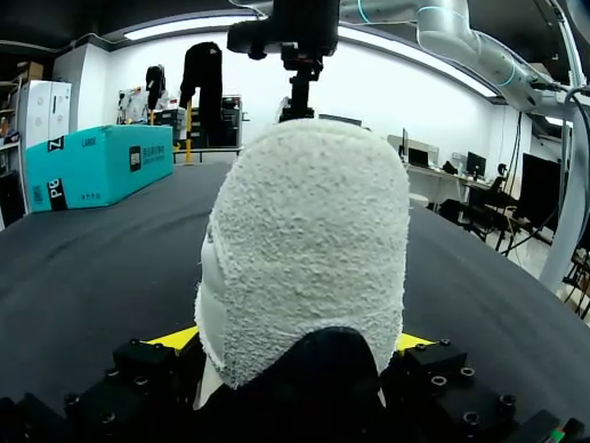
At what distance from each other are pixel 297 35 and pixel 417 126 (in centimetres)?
386.6

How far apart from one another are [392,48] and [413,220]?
3.487 metres

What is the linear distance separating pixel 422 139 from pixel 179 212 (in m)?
3.958

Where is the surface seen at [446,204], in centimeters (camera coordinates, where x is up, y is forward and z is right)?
(28.9, 314.1, 230.1)

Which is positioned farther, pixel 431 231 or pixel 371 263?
pixel 431 231

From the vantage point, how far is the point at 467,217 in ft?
9.464

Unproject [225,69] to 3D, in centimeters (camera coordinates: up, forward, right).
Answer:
(205.7, 266.7, -91.1)

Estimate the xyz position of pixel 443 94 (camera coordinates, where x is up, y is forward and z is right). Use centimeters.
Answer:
(219.0, 308.1, 248.1)

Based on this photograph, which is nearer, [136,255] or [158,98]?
[136,255]

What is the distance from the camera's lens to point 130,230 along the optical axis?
0.269m

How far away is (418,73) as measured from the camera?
9.659 feet

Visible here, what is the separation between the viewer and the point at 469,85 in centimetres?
280.0

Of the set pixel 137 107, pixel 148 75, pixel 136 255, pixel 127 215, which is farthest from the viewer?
pixel 137 107

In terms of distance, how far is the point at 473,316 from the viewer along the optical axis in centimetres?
15.6

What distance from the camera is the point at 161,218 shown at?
0.317m

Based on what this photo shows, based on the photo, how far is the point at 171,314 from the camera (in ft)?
0.471

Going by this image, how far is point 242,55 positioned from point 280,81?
2.159ft

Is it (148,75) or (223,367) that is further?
(148,75)

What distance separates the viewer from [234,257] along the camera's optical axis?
0.060 metres

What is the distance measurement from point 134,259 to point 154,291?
68 mm

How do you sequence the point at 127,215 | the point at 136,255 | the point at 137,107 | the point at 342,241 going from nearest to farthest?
1. the point at 342,241
2. the point at 136,255
3. the point at 127,215
4. the point at 137,107

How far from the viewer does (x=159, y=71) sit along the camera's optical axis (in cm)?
194.4

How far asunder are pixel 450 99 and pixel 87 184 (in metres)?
4.610
